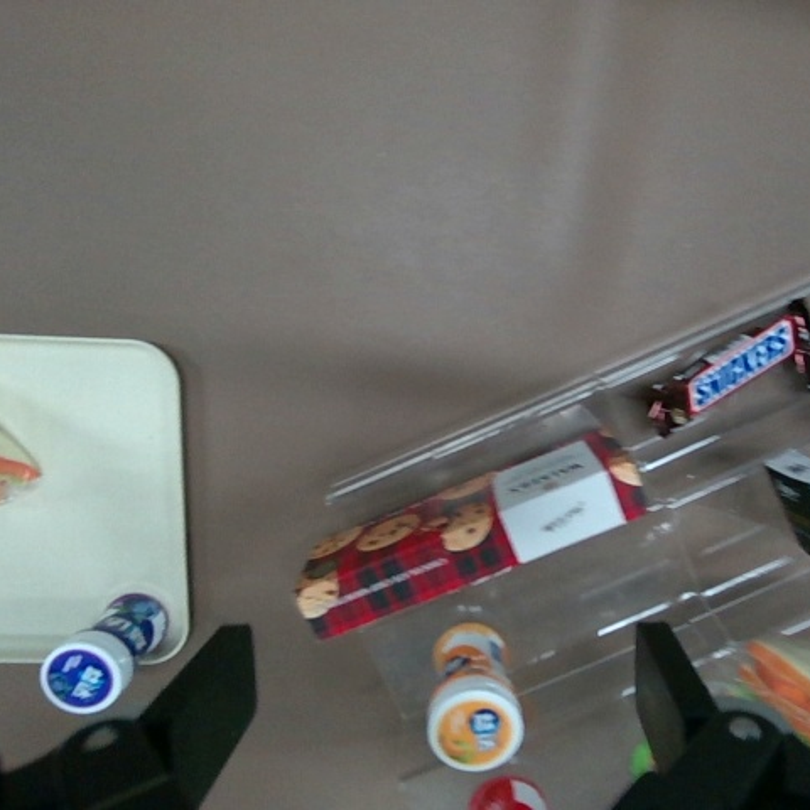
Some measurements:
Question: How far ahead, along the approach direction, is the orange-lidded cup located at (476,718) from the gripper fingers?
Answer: 202 mm

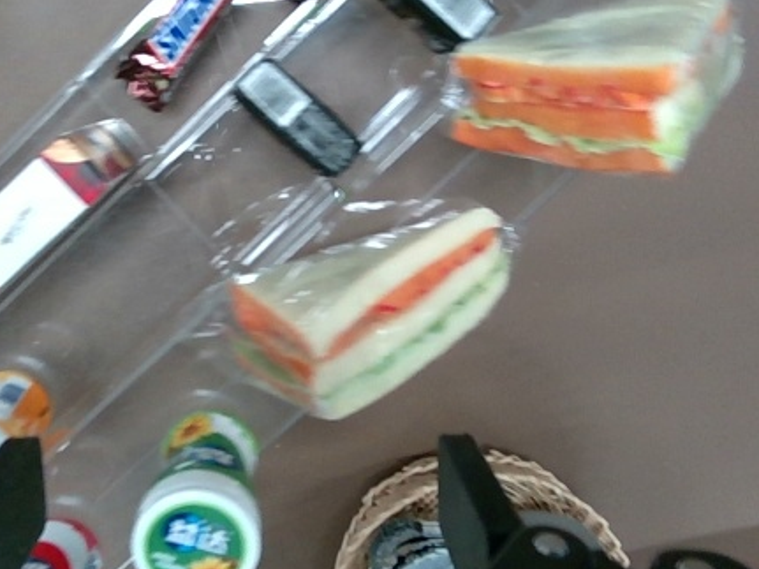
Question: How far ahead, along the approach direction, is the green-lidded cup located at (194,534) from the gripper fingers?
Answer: 124 mm

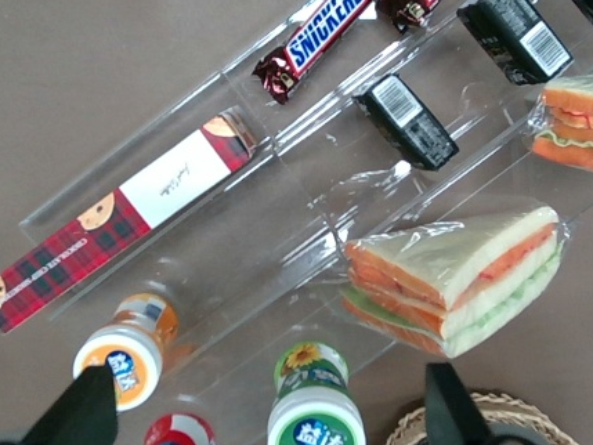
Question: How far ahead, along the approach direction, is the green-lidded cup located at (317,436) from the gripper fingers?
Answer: 126 mm

